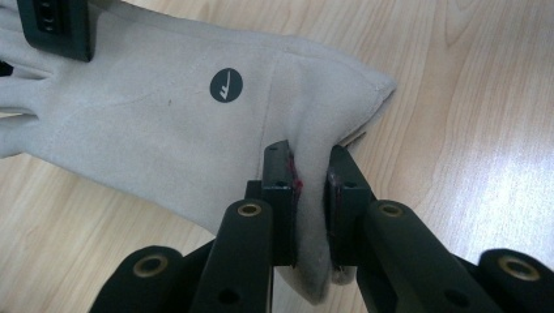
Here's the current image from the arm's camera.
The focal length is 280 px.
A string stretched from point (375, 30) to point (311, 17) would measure 0.056 meters.
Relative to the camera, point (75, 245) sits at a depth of 0.239 meters.
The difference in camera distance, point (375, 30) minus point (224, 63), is 0.068 meters.
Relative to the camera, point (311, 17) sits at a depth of 0.237 meters.
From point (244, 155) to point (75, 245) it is 0.212 meters.
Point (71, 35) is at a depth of 0.121 meters.
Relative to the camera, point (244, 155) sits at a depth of 0.121 meters.
